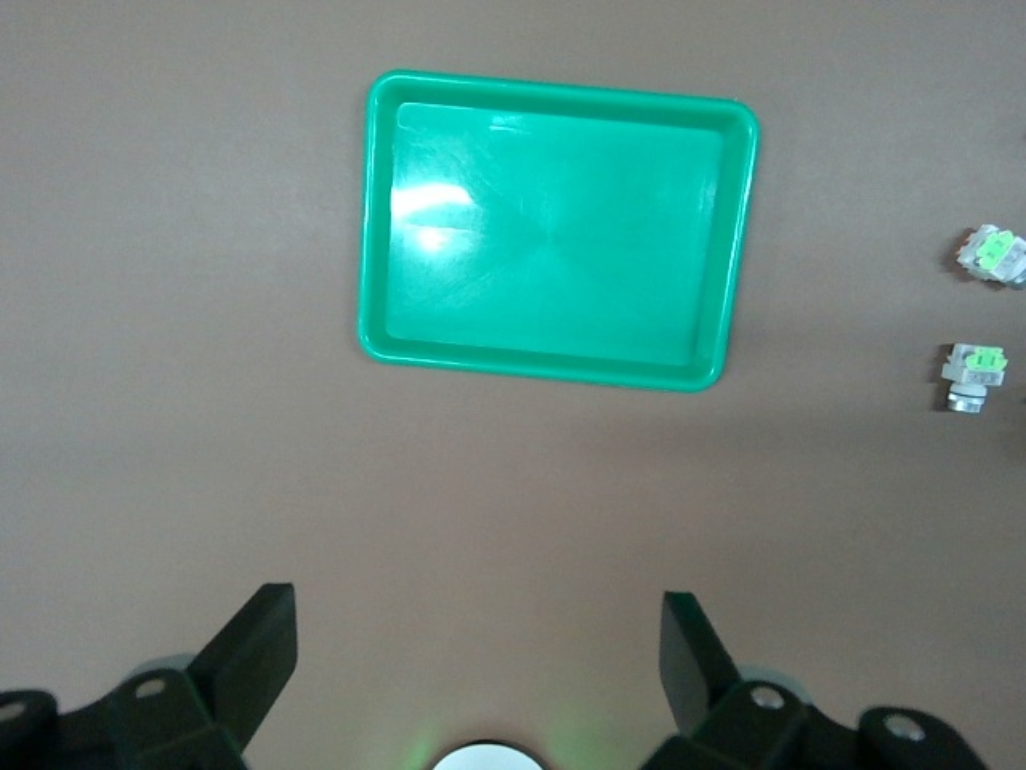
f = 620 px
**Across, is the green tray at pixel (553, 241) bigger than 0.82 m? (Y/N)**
N.

